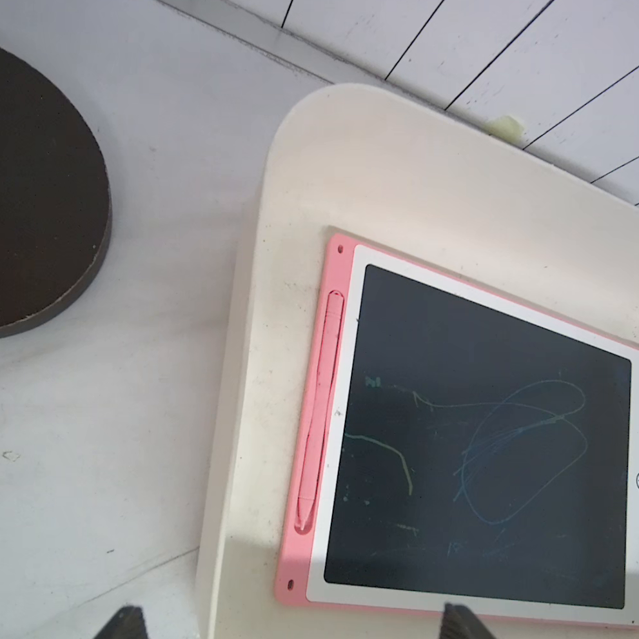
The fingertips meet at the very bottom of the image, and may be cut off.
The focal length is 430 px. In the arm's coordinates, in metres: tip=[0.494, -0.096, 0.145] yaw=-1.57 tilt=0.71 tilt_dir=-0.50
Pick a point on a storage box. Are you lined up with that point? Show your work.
Storage box: at (382, 159)
Where the gripper would land if it went straight down: (182, 526)
Gap right in the picture ≈ 0.084 m
Gap up in the picture ≈ 0.169 m
Picture right, in the arm's axes = (cos(yaw), sin(yaw)) = (cos(-1.57), sin(-1.57)) = (0.001, -1.000)
Picture up, in the arm's axes = (-sin(yaw), cos(yaw)) = (1.000, 0.001)
Move = gap right × picture right + gap up × picture up = 0.084 × (0.001, -1.000) + 0.169 × (1.000, 0.001) = (0.169, -0.084) m
Target = tip + move = (0.494, -0.096) + (0.169, -0.084) = (0.663, -0.180) m
Distance to move = √(0.169² + (-0.084)²) = 0.189 m
Lined up (within 0.02 m)? 0.189 ≥ 0.02, so no
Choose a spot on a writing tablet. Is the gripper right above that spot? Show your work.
Writing tablet: at (481, 445)
Where the gripper would land if it went straight down: (182, 526)
Gap right in the picture ≈ 0.169 m
Gap up in the picture ≈ 0.037 m
Picture right, in the arm's axes = (cos(yaw), sin(yaw)) = (cos(-1.57), sin(-1.57)) = (0.001, -1.000)
Picture up, in the arm's axes = (-sin(yaw), cos(yaw)) = (1.000, 0.001)
Move = gap right × picture right + gap up × picture up = 0.169 × (0.001, -1.000) + 0.037 × (1.000, 0.001) = (0.037, -0.169) m
Target = tip + move = (0.494, -0.096) + (0.037, -0.169) = (0.531, -0.265) m
Distance to move = √(0.037² + (-0.169)²) = 0.173 m
Lined up (within 0.02 m)? 0.173 ≥ 0.02, so no
